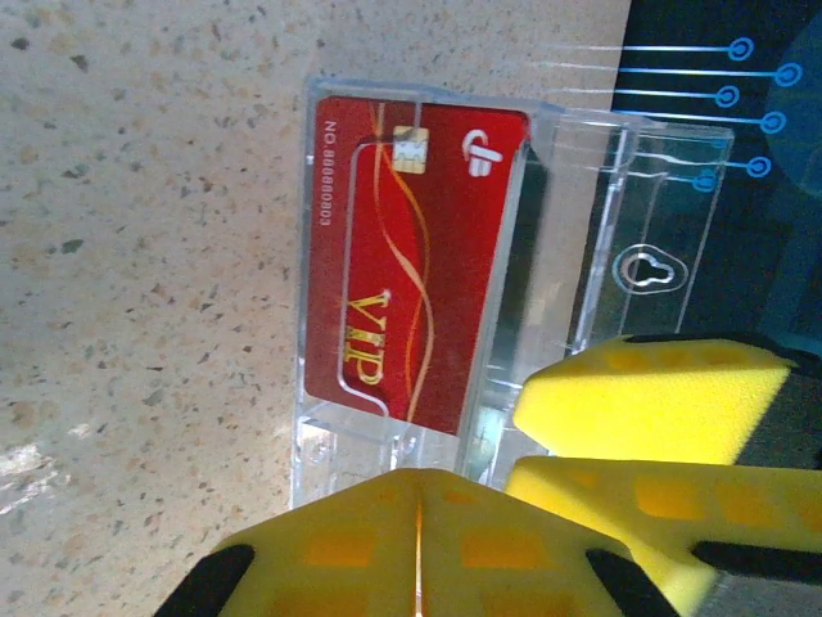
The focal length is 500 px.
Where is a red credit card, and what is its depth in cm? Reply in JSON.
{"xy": [409, 199], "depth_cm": 13.2}
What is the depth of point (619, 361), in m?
0.132
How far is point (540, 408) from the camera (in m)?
0.133
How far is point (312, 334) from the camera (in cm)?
14.8
